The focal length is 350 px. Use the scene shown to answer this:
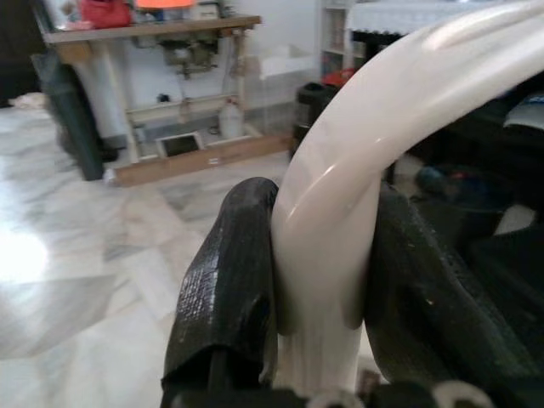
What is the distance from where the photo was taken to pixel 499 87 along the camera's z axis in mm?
80

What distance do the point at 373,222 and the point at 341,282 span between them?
0.014 metres

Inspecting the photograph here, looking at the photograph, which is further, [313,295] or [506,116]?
[506,116]

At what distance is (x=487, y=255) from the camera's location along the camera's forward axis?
0.880 metres

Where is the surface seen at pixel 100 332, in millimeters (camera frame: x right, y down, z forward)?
(-510, 396, 1017)

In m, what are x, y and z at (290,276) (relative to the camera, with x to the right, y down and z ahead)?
(0.003, 0.015, 0.067)

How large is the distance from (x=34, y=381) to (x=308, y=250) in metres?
1.155

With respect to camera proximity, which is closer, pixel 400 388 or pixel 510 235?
pixel 400 388

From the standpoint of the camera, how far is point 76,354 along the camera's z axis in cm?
96.1

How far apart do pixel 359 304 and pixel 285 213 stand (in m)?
0.027

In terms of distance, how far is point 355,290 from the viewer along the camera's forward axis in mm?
70

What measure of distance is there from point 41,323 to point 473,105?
1303 mm

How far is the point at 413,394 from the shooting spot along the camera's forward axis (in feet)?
0.232

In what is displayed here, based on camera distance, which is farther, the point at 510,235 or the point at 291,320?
the point at 510,235

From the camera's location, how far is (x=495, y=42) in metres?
0.078

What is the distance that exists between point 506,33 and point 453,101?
1.7cm

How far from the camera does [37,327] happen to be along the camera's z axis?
1044 millimetres

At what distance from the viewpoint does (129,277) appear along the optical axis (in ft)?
3.972

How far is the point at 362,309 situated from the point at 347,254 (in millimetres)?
18

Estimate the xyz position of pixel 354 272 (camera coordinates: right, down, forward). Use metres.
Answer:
(0.016, 0.014, 0.068)

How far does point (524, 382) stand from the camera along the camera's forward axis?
0.230 ft
